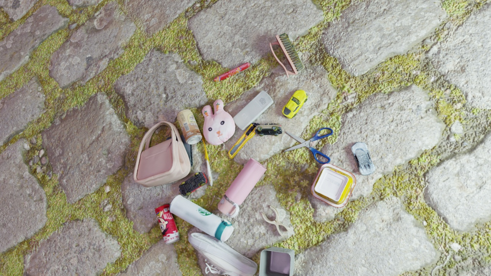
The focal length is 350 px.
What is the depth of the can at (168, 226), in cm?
121.1
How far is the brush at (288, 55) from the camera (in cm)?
117.2
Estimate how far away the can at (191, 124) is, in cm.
123.4
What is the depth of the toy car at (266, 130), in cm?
116.3
